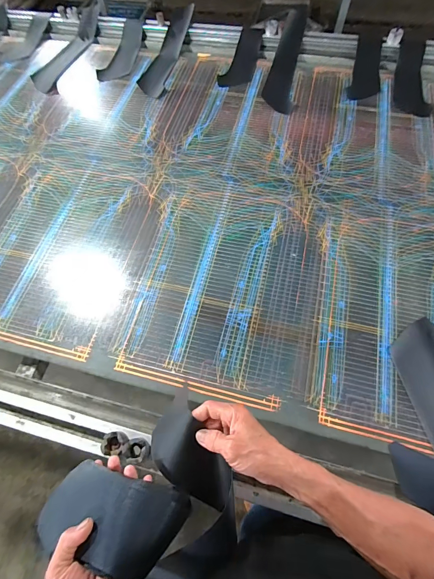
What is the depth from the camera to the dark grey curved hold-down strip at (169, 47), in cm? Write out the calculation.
Edges: (194, 4), (147, 96)
Real span parallel to the image plane ≈ 33.1 cm
Span in pixels = √((194 - 147)² + (96 - 4)²) = 103 px
Focal length ≈ 290 px
Distance = focal length × real span / span in pixels = 290 × 33.1 / 103 = 93.2 cm
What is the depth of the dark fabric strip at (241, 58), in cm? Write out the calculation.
Edges: (260, 29), (229, 87)
Real span parallel to the image plane ≈ 21.3 cm
Span in pixels = √((260 - 229)² + (87 - 29)²) = 66 px
Distance = focal length × real span / span in pixels = 290 × 21.3 / 66 = 93.6 cm
